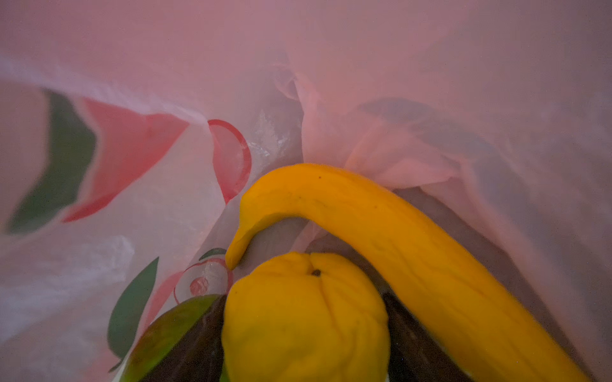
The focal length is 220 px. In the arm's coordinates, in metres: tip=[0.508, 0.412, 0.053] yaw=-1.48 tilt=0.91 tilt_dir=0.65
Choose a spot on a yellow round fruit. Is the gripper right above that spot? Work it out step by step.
Yellow round fruit: pixel (302, 329)
Going straight down, the gripper lands at: (299, 308)
Gap right in the image ≈ 0.017 m
Gap up in the image ≈ 0.001 m
Image right, in the arm's axes = (cos(yaw), sin(yaw)) = (cos(-1.48), sin(-1.48)) = (0.091, -0.996)
Image up, in the arm's axes = (-sin(yaw), cos(yaw)) = (0.996, 0.091)
Move = gap right × image right + gap up × image up = 0.017 × (0.091, -0.996) + 0.001 × (0.996, 0.091) = (0.003, -0.017) m
Goal = tip + move = (0.508, 0.412) + (0.003, -0.017) = (0.511, 0.395) m
Length of the move = √(0.003² + (-0.017)²) = 0.017 m
Lined up (within 0.02 m)? 0.017 < 0.02, so yes
